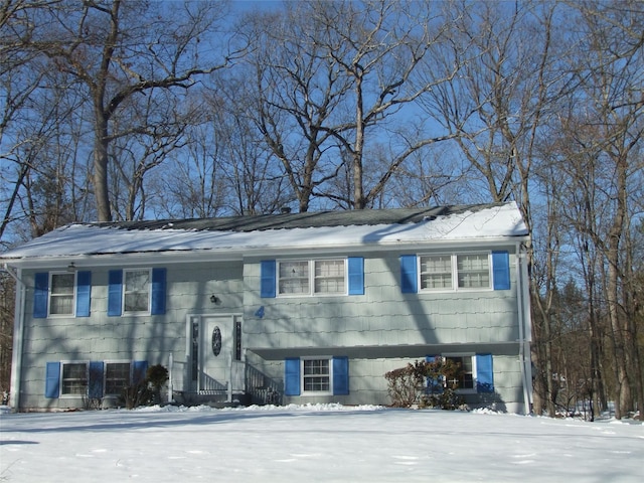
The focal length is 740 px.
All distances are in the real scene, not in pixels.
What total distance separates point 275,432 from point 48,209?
22.6 meters

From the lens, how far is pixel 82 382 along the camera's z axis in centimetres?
1831

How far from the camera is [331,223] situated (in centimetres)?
1886

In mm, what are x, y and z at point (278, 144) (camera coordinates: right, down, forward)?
(-1923, -4265, 32406)

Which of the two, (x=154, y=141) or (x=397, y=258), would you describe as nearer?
(x=397, y=258)

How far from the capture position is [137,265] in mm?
18391

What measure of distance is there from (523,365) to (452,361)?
1.65 m

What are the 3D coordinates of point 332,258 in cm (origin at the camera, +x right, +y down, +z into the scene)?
(25, 39, 1741)

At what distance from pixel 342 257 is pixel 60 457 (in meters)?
10.1

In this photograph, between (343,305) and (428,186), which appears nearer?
(343,305)

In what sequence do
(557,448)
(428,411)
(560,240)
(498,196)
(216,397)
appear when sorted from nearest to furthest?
(557,448) < (428,411) < (216,397) < (498,196) < (560,240)

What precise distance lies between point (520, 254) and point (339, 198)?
15341mm

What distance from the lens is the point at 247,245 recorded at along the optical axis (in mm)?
17438

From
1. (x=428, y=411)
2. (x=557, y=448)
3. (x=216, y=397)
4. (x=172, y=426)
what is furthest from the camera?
(x=216, y=397)

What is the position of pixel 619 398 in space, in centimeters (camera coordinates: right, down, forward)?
(1165, 617, 2891)

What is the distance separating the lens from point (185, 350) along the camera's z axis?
18000mm

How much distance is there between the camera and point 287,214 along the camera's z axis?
20859 mm

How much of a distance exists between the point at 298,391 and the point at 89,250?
6.30 meters

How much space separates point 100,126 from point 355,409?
16744mm

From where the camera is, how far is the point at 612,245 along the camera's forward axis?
26.0 meters

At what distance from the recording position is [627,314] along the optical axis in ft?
85.1

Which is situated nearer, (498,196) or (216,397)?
(216,397)

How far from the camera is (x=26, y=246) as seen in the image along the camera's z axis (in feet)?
62.8
